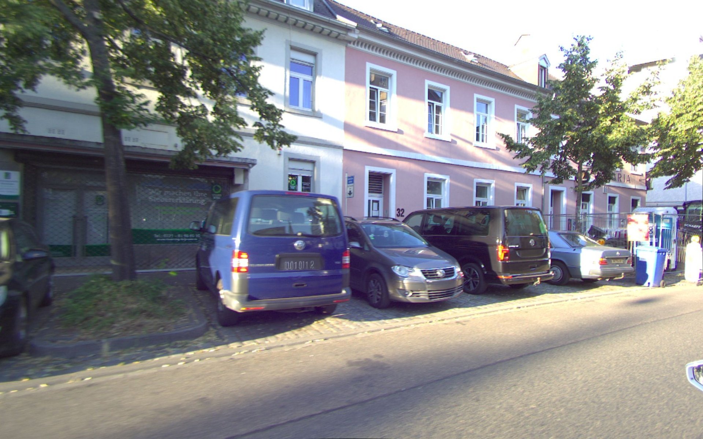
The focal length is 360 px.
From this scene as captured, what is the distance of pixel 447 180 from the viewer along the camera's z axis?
16.1 metres

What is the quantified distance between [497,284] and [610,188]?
776 inches

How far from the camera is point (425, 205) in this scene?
1575 cm

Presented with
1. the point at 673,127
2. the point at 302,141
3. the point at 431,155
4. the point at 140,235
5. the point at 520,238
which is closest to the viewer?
the point at 520,238

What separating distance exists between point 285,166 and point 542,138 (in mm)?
9248

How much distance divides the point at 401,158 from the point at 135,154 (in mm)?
9433

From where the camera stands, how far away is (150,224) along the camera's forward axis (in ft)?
35.9

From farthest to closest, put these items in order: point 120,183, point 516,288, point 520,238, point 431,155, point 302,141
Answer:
point 431,155 > point 302,141 > point 516,288 > point 520,238 > point 120,183

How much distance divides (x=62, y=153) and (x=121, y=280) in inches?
228

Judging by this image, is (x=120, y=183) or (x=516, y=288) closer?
(x=120, y=183)

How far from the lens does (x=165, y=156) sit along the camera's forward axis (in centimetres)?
919

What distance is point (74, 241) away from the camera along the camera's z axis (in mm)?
9877

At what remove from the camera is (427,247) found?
7.15m

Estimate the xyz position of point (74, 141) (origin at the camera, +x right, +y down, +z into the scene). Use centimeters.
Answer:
(-635, -176, 820)

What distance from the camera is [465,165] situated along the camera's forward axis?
1665cm

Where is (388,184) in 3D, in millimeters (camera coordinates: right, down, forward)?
(1390, -1450, 14551)

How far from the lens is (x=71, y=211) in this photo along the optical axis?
998 cm

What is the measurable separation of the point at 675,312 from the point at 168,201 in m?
12.7

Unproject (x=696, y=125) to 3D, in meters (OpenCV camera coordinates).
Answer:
(17.48, -4.74, 18.41)

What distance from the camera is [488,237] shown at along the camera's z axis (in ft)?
24.5

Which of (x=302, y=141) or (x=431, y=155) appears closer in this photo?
(x=302, y=141)

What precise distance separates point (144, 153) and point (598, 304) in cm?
1068

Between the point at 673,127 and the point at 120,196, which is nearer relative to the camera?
the point at 120,196
